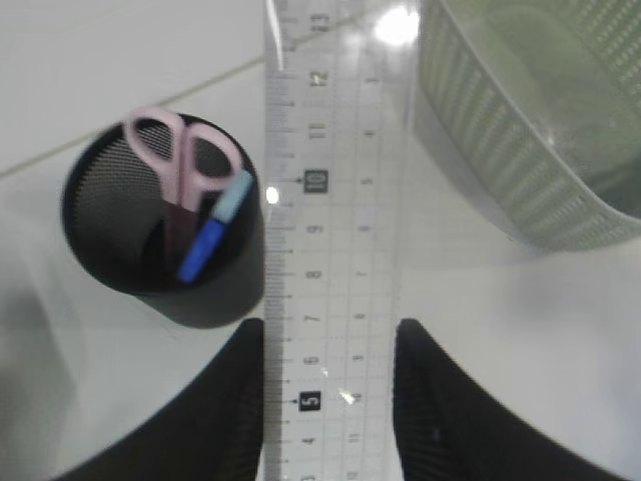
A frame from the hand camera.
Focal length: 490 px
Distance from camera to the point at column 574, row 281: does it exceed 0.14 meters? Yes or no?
yes
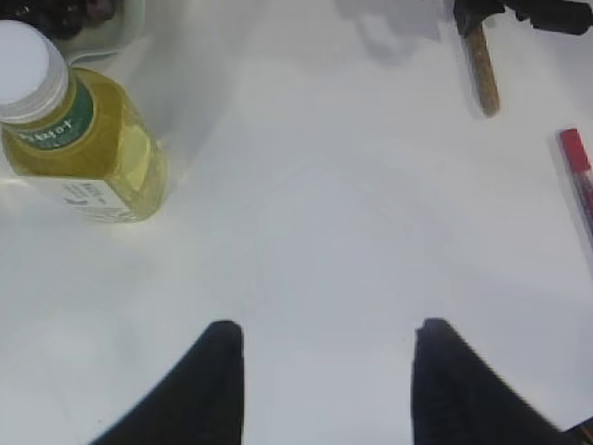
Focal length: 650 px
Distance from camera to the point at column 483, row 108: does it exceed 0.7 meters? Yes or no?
no
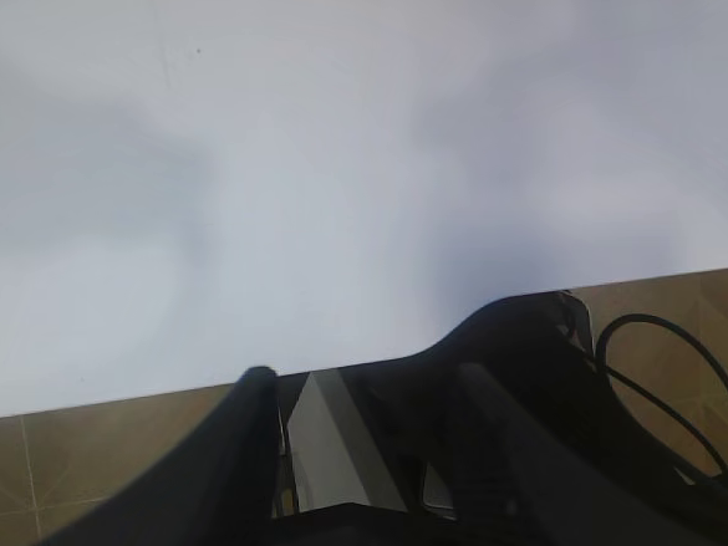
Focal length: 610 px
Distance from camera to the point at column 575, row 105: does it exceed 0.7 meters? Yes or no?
no
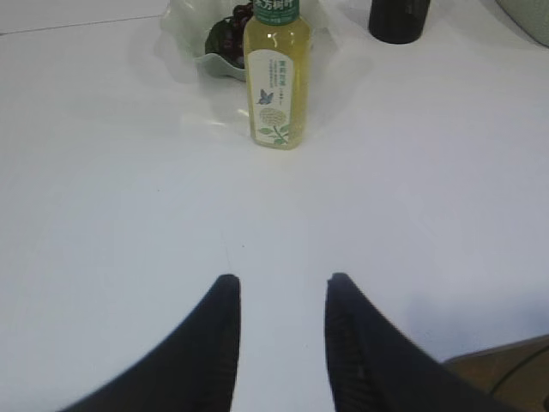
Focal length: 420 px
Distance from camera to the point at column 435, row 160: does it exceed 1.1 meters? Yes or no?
no
